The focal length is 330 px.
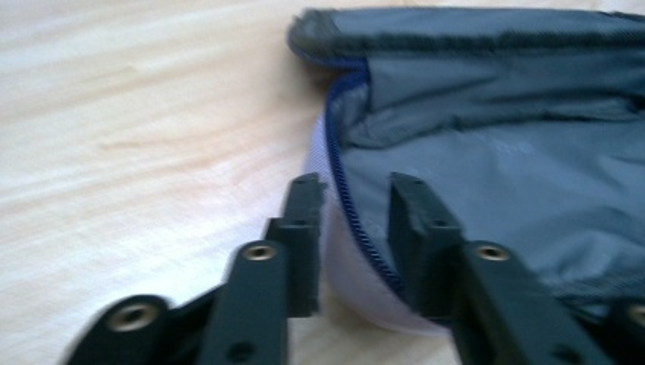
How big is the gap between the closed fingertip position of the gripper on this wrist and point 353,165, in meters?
0.055

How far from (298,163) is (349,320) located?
0.077m

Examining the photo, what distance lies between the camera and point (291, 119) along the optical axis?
18.3 cm

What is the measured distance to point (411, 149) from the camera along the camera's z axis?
0.569ft

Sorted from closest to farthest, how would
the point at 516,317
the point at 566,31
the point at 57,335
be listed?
the point at 516,317 → the point at 57,335 → the point at 566,31

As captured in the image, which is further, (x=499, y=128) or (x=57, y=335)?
(x=499, y=128)

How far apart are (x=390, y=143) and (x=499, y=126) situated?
2.62 inches

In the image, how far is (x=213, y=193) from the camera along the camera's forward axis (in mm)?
155

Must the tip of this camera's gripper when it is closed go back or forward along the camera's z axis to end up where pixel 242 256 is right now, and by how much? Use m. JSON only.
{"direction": "back", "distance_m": 0.046}

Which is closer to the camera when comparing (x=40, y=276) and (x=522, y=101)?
(x=40, y=276)

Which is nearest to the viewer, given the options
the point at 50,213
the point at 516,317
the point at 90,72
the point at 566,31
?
the point at 516,317

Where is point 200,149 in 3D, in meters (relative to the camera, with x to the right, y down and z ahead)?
(-0.063, -0.017, 0.169)

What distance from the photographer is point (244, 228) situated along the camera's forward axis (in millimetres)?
146

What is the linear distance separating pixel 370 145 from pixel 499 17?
3.73 inches

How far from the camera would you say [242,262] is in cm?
6.6

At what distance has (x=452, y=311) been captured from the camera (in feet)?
0.243

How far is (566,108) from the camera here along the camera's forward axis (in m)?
0.190

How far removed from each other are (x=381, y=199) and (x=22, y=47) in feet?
0.792

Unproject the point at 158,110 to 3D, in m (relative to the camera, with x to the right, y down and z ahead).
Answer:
(-0.091, -0.040, 0.183)

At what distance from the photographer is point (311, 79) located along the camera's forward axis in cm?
20.3

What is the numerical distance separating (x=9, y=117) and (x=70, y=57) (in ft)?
0.177

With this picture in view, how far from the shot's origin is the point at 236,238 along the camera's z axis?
0.143 metres

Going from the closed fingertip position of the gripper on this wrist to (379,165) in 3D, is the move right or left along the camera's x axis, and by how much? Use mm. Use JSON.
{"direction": "right", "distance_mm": 19}

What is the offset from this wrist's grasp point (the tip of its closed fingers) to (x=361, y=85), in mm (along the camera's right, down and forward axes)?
(9, -54, 45)

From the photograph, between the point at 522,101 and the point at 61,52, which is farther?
the point at 61,52

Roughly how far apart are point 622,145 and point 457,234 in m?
0.178

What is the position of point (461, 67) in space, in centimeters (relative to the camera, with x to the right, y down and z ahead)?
(7.0, -5.8, 16.6)
